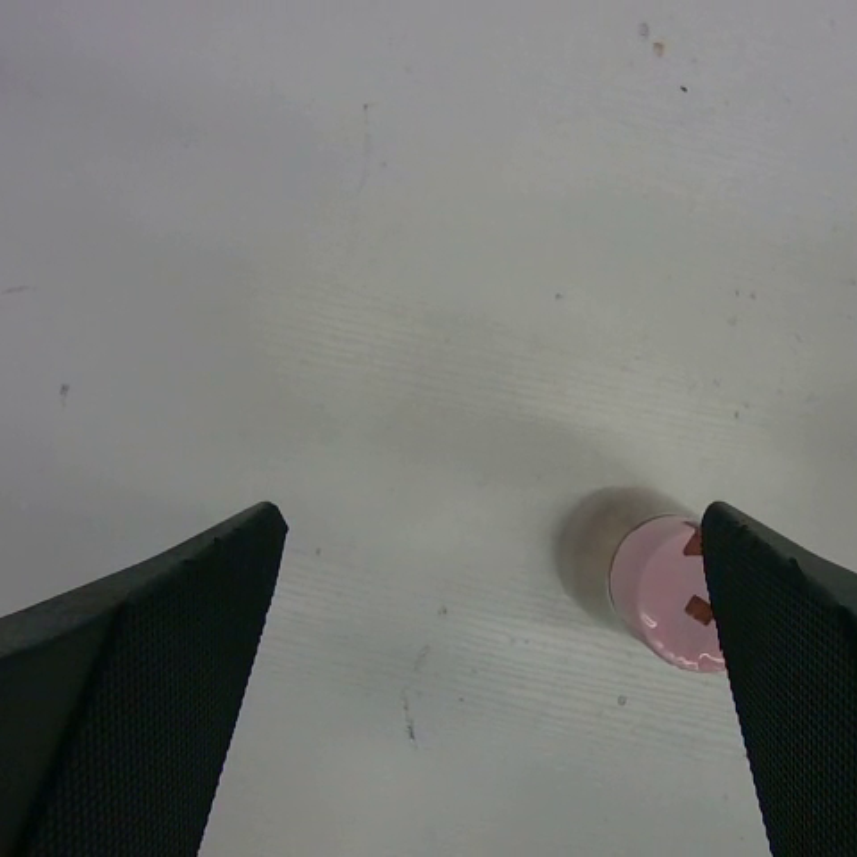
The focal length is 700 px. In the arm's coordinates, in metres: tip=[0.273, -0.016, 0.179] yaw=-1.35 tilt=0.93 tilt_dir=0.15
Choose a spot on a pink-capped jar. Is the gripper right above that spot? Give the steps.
Pink-capped jar: pixel (631, 563)
Going straight down, the gripper lands at: (463, 521)
Gap right in the picture ~ 0.053 m
Gap up in the picture ~ -0.011 m
Picture right, in the arm's axes = (cos(yaw), sin(yaw)) = (cos(-1.35), sin(-1.35)) = (0.219, -0.976)
Picture up, in the arm's axes = (-sin(yaw), cos(yaw)) = (0.976, 0.219)
Move = gap right * picture right + gap up * picture up = 0.053 * (0.219, -0.976) + (-0.011) * (0.976, 0.219) = (0.001, -0.054) m
Target = tip + move = (0.273, -0.016) + (0.001, -0.054) = (0.274, -0.070) m
Length of the move = sqrt(0.001**2 + (-0.054)**2) = 0.054 m
Lined up (within 0.02 m)? 0.054 >= 0.02, so no
